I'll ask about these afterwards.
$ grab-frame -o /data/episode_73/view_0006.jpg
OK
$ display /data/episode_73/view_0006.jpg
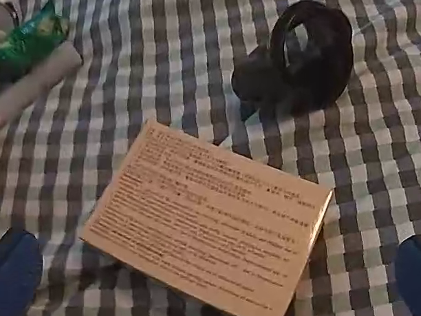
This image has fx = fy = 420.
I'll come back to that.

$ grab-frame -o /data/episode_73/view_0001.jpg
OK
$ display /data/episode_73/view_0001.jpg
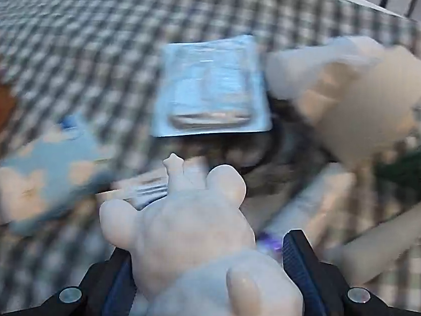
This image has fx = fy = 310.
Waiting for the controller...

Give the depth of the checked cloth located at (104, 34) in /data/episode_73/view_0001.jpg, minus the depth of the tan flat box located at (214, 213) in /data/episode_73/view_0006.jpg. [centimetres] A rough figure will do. 5 centimeters.
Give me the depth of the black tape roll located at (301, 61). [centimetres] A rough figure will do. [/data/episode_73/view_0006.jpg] 23 centimeters.
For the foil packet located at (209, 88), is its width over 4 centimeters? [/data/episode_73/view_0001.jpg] Yes.
